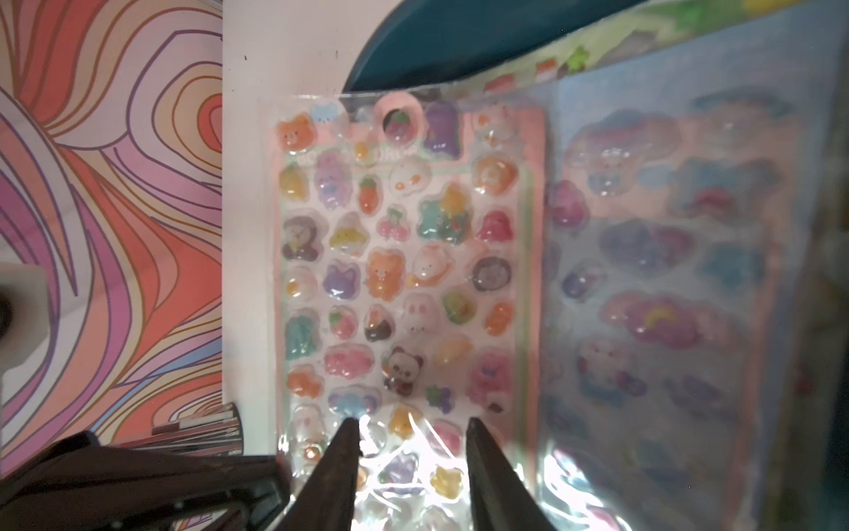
1. What advance is still needed to bring the fingertips level with the stickers at column 399, row 284?
Approximately 3 cm.
2. Hey, is the hand aimed at the stickers at column 399, row 284 to within about 1 cm?
no
